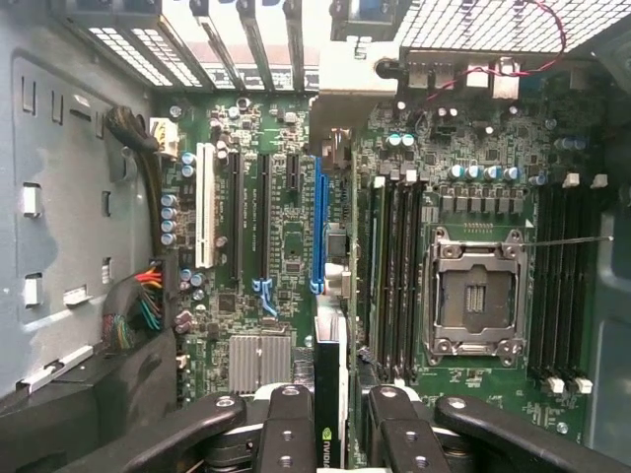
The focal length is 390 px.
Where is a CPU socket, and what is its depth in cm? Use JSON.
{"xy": [474, 304], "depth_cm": 28.5}
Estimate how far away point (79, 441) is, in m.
0.166
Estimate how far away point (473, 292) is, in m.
0.284
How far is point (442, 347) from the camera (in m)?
0.284
